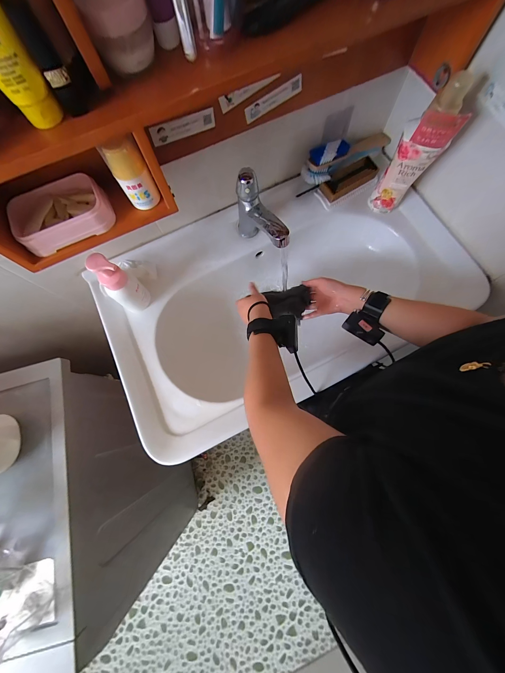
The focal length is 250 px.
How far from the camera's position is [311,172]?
1.870 feet

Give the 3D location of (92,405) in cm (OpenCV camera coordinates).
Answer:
(-42.0, 18.1, 65.7)

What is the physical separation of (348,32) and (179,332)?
533 mm

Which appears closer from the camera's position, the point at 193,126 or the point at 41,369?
the point at 193,126

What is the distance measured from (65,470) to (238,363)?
0.43 meters

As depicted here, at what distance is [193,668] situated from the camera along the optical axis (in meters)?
1.02

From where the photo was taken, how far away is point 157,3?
0.858ft

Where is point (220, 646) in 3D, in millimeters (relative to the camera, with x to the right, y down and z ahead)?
(-135, 1299, 1044)

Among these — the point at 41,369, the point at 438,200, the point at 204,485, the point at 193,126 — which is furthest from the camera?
the point at 204,485

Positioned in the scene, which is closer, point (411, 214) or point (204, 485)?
point (411, 214)

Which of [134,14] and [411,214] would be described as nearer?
[134,14]

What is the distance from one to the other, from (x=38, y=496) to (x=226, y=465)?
839 mm

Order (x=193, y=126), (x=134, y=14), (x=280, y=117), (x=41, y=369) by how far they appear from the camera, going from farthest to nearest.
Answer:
(x=41, y=369) > (x=280, y=117) > (x=193, y=126) > (x=134, y=14)

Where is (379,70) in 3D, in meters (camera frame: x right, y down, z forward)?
(0.236, -0.492, 0.462)

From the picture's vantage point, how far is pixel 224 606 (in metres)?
1.08

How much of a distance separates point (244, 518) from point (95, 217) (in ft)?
4.34

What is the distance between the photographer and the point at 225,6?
0.884ft

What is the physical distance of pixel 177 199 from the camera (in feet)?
1.74

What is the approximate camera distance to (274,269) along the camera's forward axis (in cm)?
68.1

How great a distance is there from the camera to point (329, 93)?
460 mm

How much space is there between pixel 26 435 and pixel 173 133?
26.56 inches

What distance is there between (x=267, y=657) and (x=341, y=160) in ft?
5.87

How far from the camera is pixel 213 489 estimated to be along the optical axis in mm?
1214
